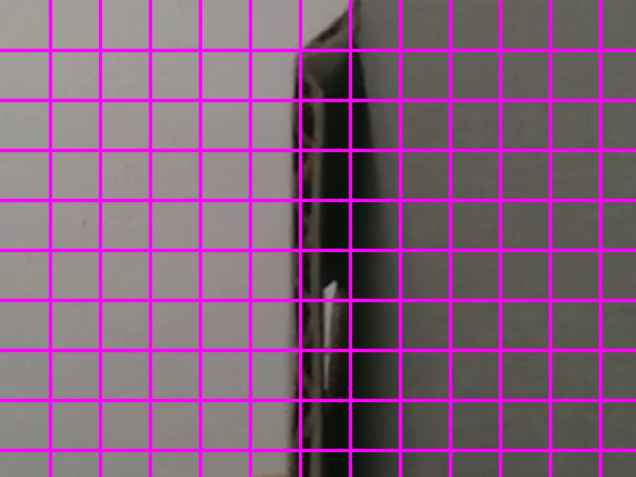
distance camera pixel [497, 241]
It's 7.0 cm away.
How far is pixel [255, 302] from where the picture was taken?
Maybe 24.4 cm.
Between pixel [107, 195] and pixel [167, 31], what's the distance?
I get 5.6 cm.
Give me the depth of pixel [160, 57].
26.7 cm.
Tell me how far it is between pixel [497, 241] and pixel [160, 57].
Somewhere around 21.2 cm.
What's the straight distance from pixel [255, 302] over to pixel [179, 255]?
About 2.3 cm.
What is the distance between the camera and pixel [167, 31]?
Around 27.2 cm.
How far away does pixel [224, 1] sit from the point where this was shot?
Around 28.0 cm.
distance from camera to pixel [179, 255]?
About 24.5 cm from the camera.
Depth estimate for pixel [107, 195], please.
Roughly 24.7 cm from the viewpoint.
